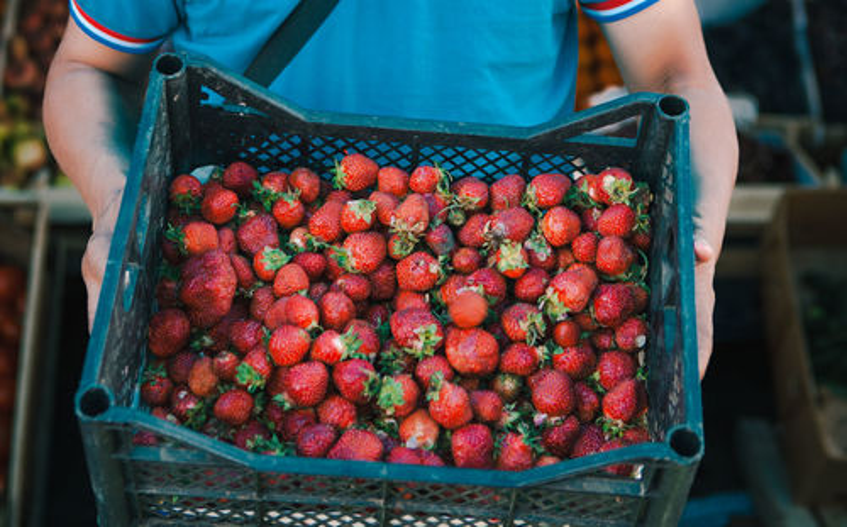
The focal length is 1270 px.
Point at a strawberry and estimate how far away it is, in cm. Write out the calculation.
Pixel: (471, 351)
Endpoints: (448, 338), (497, 363)
Size in pixels = sqrt((497 - 448)^2 + (363 - 338)^2) = 55 px
Physical size ≈ 3.9 cm
Distance from the camera = focal length * physical size / size in pixels = 1270 * 3.9 / 55 = 90.1 cm
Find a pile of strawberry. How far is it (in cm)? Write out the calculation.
Pixel: (405, 312)
Endpoints: (156, 312), (644, 317)
Size in pixels = sqrt((644 - 156)^2 + (317 - 312)^2) = 488 px
Physical size ≈ 35.1 cm
Distance from the camera = focal length * physical size / size in pixels = 1270 * 35.1 / 488 = 91.3 cm
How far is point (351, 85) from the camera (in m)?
1.03
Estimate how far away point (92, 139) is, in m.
1.02
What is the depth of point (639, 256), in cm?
95.8
